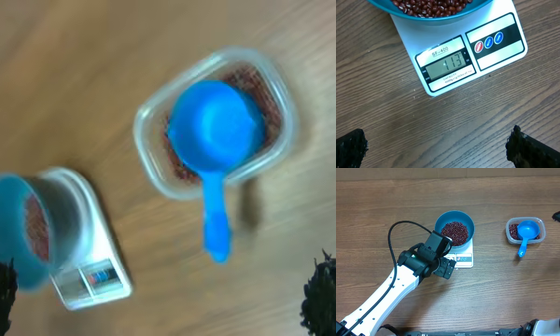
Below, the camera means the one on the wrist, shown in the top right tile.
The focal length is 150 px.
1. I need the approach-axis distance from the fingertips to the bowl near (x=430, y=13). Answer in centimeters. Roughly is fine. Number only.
12
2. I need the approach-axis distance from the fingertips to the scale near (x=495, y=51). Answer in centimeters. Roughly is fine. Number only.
13
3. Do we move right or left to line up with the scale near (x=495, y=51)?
right
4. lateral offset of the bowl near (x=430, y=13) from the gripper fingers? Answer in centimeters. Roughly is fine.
left by 1
